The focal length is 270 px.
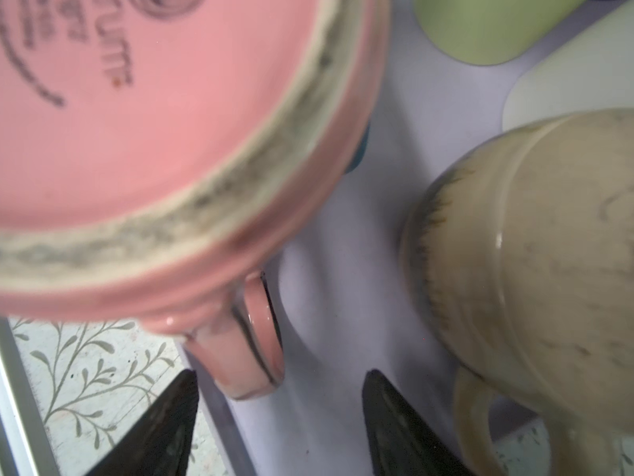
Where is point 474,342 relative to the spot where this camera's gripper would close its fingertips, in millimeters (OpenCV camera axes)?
(66, -16, 3)

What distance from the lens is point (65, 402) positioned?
12.5cm

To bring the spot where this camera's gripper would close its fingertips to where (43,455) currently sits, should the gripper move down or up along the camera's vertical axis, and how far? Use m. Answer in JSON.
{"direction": "down", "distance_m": 0.058}

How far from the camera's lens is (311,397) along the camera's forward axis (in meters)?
0.14

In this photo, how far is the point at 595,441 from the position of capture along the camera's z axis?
0.293 ft

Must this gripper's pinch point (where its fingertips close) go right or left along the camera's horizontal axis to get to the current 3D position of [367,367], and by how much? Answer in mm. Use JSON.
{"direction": "right", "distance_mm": 40}

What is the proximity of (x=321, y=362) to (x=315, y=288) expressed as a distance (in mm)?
36

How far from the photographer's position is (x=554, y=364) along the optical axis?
0.08 m

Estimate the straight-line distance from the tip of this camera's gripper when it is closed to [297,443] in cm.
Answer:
6.9

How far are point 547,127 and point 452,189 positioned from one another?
0.03 metres

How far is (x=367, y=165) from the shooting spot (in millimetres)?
155

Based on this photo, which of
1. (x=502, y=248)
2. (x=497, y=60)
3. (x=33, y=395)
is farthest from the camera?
(x=497, y=60)

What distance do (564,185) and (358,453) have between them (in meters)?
0.14

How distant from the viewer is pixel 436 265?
0.10 metres

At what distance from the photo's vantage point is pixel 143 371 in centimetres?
13.2

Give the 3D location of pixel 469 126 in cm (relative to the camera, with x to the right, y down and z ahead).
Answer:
(8.6, -6.0, 16.6)

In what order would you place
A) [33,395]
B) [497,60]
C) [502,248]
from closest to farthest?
[502,248], [33,395], [497,60]

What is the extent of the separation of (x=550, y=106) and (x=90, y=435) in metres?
0.28

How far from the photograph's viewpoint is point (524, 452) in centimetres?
16.1

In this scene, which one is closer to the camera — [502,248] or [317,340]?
[502,248]

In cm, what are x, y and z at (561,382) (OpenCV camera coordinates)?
(6.5, 3.6, 8.2)

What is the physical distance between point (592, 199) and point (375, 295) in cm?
9.2

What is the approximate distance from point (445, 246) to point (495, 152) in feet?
0.12

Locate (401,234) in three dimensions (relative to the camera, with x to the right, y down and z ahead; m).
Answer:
(0.045, -0.002, 0.154)

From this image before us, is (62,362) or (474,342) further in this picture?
(62,362)

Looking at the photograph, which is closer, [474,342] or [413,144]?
[474,342]

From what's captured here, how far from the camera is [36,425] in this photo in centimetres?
12.3
